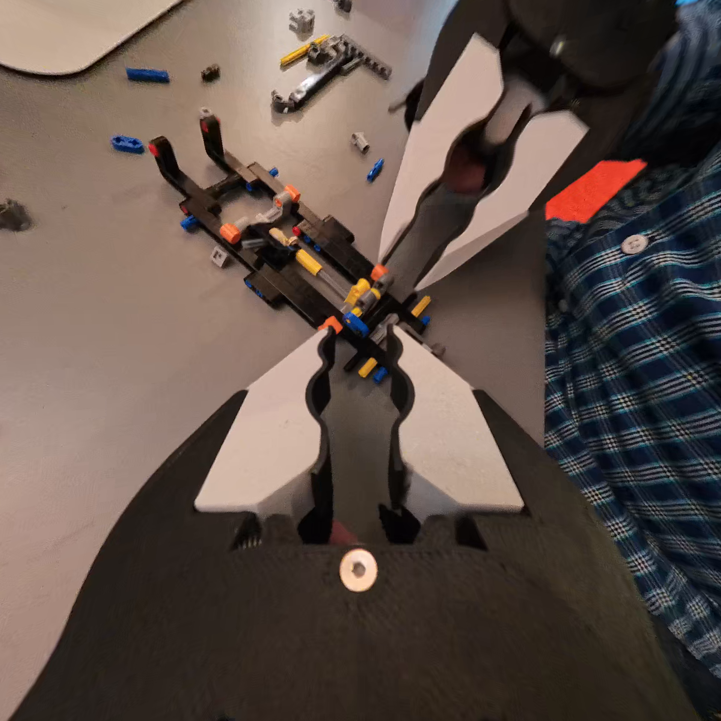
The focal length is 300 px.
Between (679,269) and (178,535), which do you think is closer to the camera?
(178,535)

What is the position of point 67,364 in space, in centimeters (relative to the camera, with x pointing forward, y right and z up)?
(13.2, -12.8, -0.2)

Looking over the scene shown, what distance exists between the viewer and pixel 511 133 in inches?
5.90

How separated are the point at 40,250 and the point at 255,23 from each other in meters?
0.264

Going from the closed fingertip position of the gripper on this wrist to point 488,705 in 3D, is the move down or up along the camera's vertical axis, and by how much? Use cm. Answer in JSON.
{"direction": "down", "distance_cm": 5.8}

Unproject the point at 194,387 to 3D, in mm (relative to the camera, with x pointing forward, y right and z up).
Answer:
(145, -79, -13)

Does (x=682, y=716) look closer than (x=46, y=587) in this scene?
Yes

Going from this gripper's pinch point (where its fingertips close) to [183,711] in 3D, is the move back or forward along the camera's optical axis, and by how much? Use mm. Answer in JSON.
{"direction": "back", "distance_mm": 115}

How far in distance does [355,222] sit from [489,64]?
0.345ft

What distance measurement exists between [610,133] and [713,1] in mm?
168

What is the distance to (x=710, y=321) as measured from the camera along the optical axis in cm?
14.6

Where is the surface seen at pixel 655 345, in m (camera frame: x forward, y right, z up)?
(0.166, 0.162, 0.008)

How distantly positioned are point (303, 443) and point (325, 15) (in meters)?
0.418

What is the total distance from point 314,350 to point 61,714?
0.299ft

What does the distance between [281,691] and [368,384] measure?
139 mm

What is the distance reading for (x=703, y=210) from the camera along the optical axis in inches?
6.33

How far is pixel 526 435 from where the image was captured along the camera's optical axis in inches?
3.08

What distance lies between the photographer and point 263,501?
0.207ft

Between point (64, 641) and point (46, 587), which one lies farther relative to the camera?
point (46, 587)

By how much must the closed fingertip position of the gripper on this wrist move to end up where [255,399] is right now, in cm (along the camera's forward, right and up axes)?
(-6.2, -3.1, -2.7)

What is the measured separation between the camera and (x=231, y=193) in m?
0.189

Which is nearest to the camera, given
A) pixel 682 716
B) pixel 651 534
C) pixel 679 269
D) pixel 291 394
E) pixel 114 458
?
pixel 682 716

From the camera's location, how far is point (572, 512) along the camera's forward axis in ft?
0.200

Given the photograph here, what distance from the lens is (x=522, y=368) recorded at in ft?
0.702

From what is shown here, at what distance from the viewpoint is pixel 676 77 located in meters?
0.198

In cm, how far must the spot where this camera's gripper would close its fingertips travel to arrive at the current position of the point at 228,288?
7.8

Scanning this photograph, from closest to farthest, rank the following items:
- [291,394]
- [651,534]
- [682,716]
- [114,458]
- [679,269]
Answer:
[682,716] < [291,394] < [114,458] < [679,269] < [651,534]
